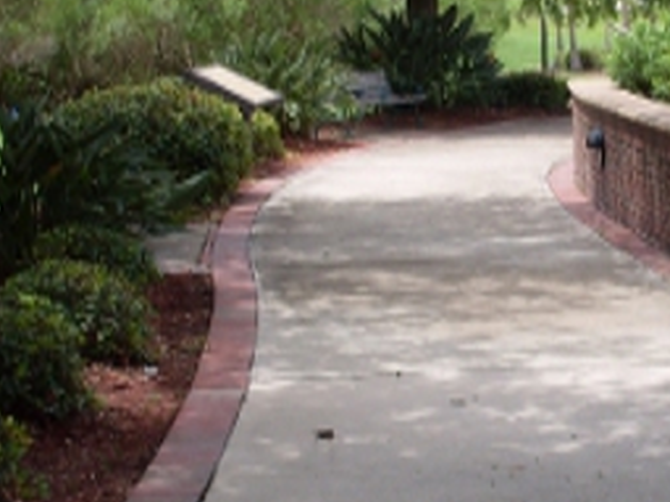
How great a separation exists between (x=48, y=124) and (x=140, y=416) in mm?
3316

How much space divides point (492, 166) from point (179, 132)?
357 centimetres

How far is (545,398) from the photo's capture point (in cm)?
729

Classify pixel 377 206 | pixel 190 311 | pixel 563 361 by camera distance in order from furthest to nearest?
pixel 377 206
pixel 190 311
pixel 563 361

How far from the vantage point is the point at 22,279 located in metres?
8.21

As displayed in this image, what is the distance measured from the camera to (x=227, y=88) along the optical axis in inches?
665

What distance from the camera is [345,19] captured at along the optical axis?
3005cm

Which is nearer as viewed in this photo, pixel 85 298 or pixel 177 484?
pixel 177 484

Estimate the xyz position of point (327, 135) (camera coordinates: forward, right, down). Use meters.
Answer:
(20.47, -0.09, -1.28)

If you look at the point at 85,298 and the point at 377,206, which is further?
the point at 377,206

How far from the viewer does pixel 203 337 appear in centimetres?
880

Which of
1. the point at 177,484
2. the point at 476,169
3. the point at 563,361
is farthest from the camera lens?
the point at 476,169

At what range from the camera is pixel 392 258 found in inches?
440

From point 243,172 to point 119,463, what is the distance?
28.0 feet

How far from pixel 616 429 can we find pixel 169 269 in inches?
180

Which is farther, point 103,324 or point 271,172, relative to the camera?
point 271,172

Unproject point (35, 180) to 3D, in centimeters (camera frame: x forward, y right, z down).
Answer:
(987, -156, -38)

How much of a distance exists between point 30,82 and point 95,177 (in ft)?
62.4

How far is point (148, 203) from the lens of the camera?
417 inches

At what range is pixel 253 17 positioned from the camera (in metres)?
27.9

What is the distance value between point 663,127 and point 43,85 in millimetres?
19025

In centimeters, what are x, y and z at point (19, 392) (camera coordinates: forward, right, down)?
(678, -113, 51)

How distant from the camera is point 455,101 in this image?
76.4 feet
